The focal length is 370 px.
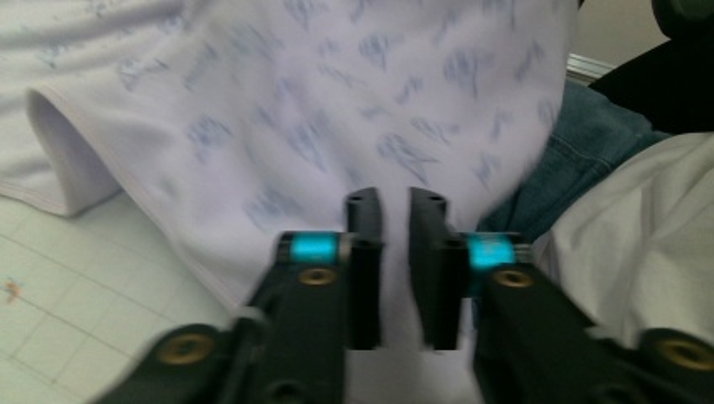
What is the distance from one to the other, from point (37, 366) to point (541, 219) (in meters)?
0.346

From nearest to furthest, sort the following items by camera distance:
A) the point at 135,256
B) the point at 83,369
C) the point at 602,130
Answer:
the point at 83,369
the point at 135,256
the point at 602,130

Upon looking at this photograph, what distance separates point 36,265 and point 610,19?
130.3cm

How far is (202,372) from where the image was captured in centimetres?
5.1

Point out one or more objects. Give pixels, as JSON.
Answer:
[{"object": "patterned cloth", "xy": [337, 110]}]

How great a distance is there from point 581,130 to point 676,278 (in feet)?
0.560

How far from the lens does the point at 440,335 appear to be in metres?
0.083

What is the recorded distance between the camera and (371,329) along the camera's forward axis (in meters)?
0.084

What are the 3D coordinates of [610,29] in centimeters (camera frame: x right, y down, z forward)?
(71.0, -48.5, 101.7)

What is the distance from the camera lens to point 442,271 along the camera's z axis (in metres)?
0.078

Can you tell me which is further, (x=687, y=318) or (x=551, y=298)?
(x=687, y=318)

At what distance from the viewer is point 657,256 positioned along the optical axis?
211 millimetres

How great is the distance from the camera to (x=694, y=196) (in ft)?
0.741

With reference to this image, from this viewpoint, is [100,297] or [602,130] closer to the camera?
[100,297]

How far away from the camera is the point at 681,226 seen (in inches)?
8.49

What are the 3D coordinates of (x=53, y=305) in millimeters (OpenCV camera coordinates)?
(-139, 47, 166)

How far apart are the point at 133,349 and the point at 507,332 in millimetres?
161

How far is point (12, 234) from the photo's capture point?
0.183 m
